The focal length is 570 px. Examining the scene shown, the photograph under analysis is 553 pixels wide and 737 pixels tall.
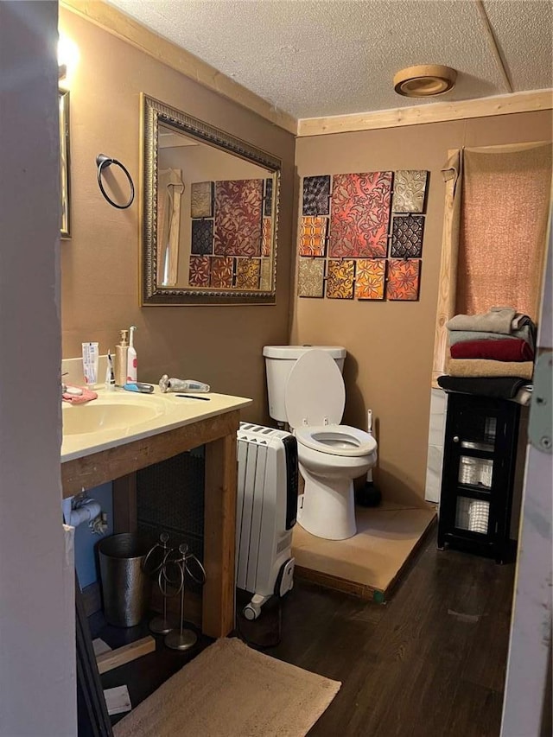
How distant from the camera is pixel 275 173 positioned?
10.0ft

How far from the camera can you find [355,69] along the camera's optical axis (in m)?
2.45

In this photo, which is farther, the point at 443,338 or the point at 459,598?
the point at 443,338

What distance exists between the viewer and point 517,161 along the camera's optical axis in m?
2.73

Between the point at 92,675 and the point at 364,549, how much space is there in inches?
63.9

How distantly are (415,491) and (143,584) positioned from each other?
169 cm

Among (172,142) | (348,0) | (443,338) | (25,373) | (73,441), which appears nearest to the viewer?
(25,373)

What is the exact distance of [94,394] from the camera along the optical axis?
1.89m

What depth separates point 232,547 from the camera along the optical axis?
1.99 meters

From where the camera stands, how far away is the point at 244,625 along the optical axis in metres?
2.10

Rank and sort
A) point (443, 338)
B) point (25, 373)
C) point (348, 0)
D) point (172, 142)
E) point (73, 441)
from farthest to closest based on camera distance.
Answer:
point (443, 338) → point (172, 142) → point (348, 0) → point (73, 441) → point (25, 373)

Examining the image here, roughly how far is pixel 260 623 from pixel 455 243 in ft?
6.61

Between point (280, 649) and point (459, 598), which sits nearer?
point (280, 649)

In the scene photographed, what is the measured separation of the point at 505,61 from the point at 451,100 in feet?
1.64

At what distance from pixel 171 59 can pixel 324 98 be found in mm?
874

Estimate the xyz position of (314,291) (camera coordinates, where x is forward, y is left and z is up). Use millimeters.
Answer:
(3291, -224, 448)

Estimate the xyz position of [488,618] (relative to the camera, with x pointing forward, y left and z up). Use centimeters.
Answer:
(220, -83, -97)

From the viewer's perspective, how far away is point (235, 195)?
278cm

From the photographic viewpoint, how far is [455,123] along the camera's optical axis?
2.87m

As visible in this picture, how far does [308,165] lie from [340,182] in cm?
23

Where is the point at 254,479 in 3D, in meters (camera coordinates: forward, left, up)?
(2.18, 0.08, -0.43)

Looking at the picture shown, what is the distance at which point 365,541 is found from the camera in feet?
9.07
